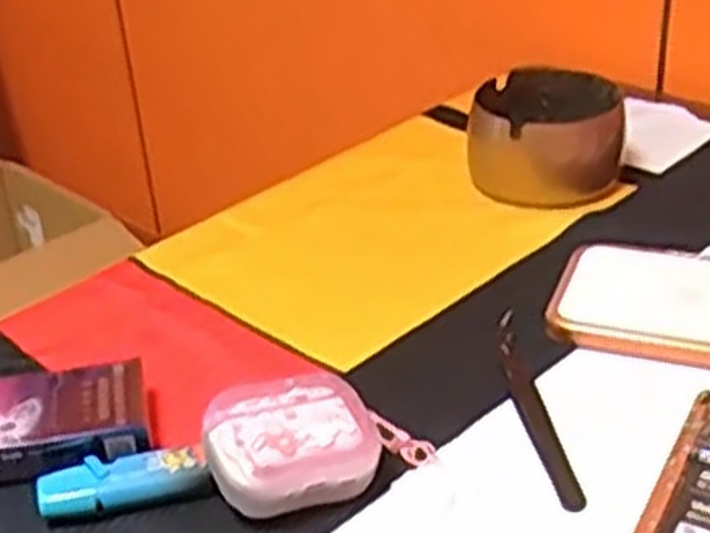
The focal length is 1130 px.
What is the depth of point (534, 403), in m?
0.469
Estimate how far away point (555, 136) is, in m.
0.628
